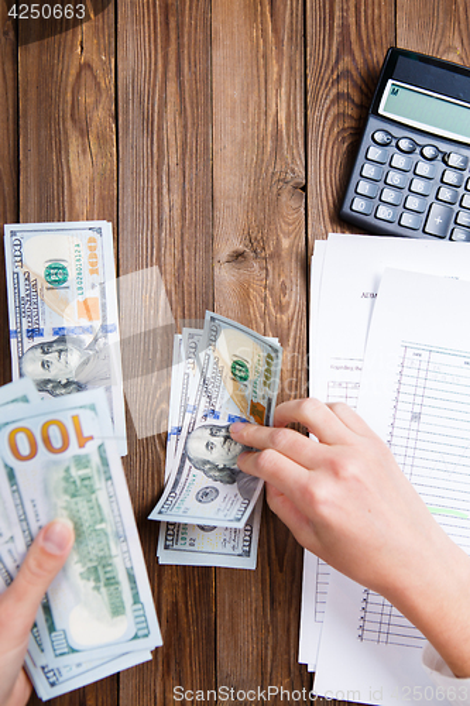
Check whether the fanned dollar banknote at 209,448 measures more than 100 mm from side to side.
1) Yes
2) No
2) No
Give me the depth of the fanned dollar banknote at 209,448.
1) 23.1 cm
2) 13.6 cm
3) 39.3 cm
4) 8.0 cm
3) 39.3 cm
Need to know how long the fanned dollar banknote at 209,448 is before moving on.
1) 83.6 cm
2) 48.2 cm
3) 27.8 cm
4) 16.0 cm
4) 16.0 cm
